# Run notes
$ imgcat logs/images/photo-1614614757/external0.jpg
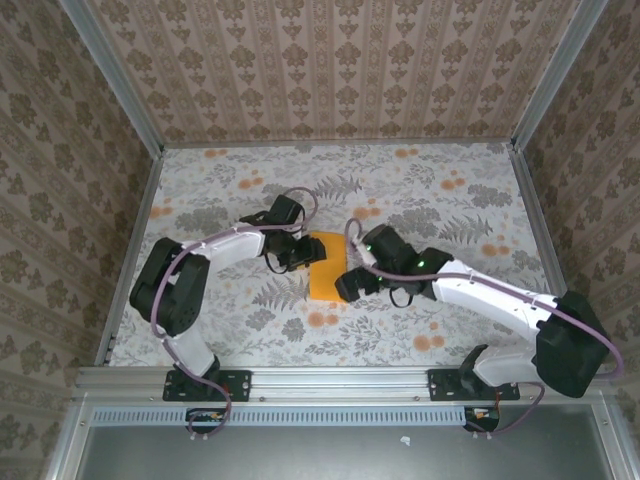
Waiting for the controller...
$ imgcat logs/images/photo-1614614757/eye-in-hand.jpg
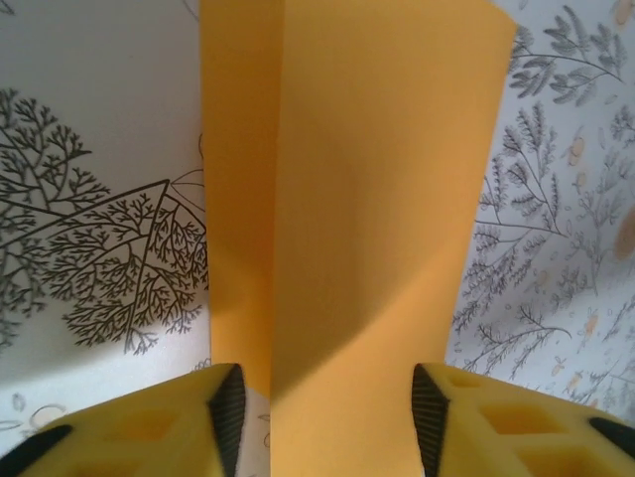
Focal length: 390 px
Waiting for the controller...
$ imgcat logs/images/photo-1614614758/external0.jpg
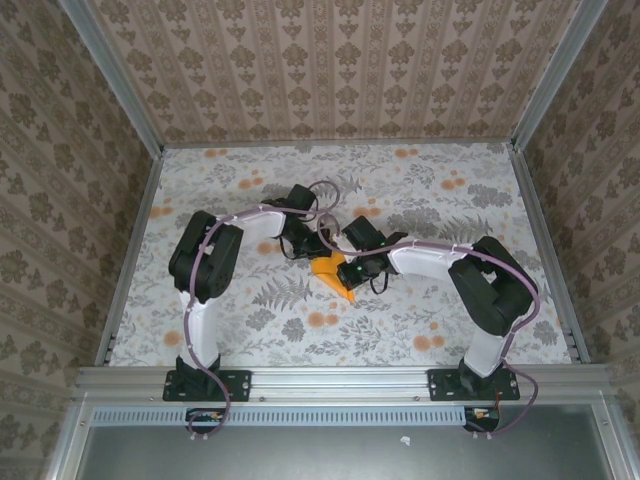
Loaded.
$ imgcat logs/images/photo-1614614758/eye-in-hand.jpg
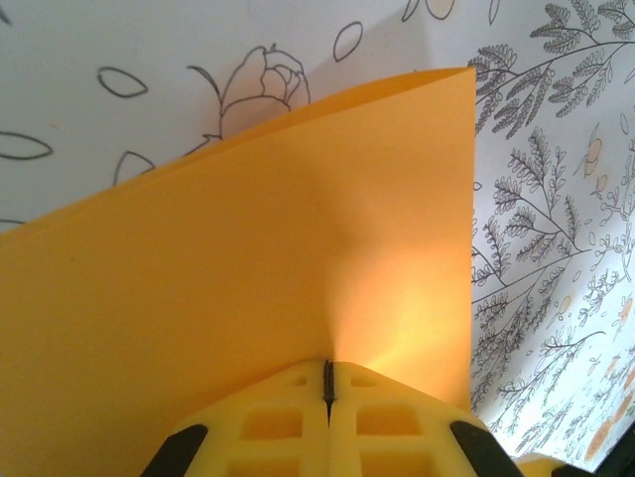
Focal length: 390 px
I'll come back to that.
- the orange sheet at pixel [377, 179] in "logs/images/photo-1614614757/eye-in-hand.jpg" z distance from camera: 12.2 cm
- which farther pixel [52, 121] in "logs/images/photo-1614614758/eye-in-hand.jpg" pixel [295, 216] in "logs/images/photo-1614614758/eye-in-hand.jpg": pixel [295, 216] in "logs/images/photo-1614614758/eye-in-hand.jpg"
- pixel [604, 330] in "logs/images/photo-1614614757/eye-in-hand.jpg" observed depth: 28.1 cm
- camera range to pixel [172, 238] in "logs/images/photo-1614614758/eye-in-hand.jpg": 6.1 cm
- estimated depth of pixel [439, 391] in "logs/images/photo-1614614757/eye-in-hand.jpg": 7.5 cm
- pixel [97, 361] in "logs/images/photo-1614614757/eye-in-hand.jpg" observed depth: 10.0 cm
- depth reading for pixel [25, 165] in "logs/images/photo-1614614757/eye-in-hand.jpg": 8.0 cm
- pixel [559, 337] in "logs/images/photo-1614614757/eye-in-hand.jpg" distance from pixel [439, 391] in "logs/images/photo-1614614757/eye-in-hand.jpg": 21.4 cm
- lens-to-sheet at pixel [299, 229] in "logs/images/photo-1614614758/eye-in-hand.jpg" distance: 7.4 cm
